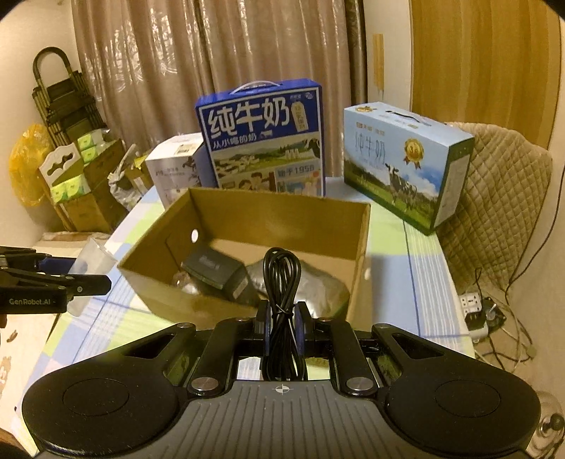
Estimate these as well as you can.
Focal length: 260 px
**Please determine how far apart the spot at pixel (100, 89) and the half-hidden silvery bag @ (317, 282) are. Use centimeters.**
Around 205.1 centimeters, point to point.

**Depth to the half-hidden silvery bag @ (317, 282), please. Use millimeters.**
Approximately 377 millimeters.

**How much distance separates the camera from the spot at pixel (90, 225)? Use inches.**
About 43.9 inches.

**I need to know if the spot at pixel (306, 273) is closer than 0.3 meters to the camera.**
Nope.

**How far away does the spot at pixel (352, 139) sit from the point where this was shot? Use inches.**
I'd say 21.9 inches.

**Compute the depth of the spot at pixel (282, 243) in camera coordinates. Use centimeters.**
Somewhere near 49.6 centimeters.

